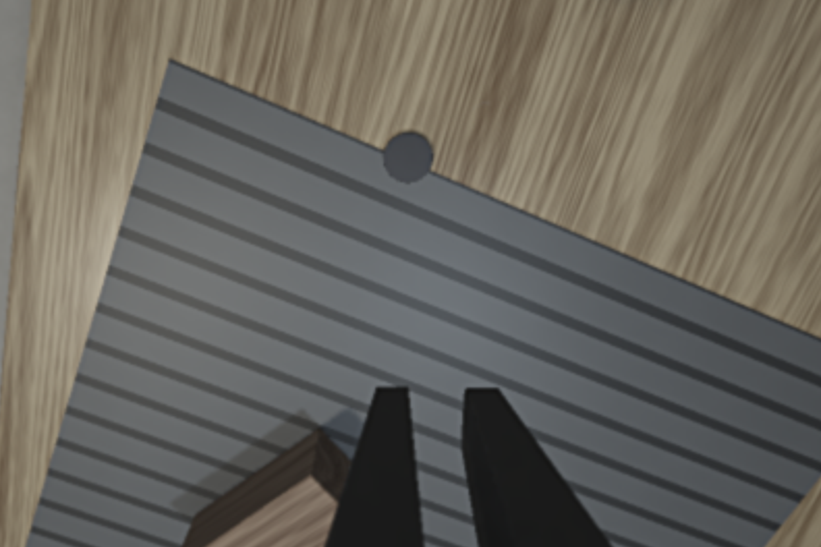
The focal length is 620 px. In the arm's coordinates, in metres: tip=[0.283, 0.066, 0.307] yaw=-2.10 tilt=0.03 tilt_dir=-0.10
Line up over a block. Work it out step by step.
Block: at (266, 527)
Where the gripper would land: (403, 179)
Gap right in the image ≈ -0.069 m
Gap up in the image ≈ -0.179 m
Image right, in the arm's axes = (cos(yaw), sin(yaw)) = (cos(-2.10), sin(-2.10)) = (-0.505, -0.863)
Image up, in the arm's axes = (-sin(yaw), cos(yaw)) = (0.863, -0.505)
Move = gap right · image right + gap up · image up = -0.069 · (-0.505, -0.863) + (-0.179) · (0.863, -0.505) = (-0.120, 0.150) m
New position = tip + move = (0.283, 0.066) + (-0.120, 0.150) = (0.163, 0.216) m
Distance to move = √((-0.120)² + 0.150²) = 0.192 m
Already lined up (within 0.02 m)? 0.192 ≥ 0.02, so no
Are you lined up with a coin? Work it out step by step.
Coin: at (407, 158)
Where the gripper would land: (403, 179)
Gap right in the image ≈ 0.001 m
Gap up in the image ≈ 0.010 m
Image right, in the arm's axes = (cos(yaw), sin(yaw)) = (cos(-2.10), sin(-2.10)) = (-0.505, -0.863)
Image up, in the arm's axes = (-sin(yaw), cos(yaw)) = (0.863, -0.505)
Move = gap right · image right + gap up · image up = 0.001 · (-0.505, -0.863) + 0.010 · (0.863, -0.505) = (0.008, -0.006) m
New position = tip + move = (0.283, 0.066) + (0.008, -0.006) = (0.291, 0.060) m
Distance to move = √(0.008² + (-0.006)²) = 0.010 m
Lined up (within 0.02 m)? 0.010 < 0.02, so yes
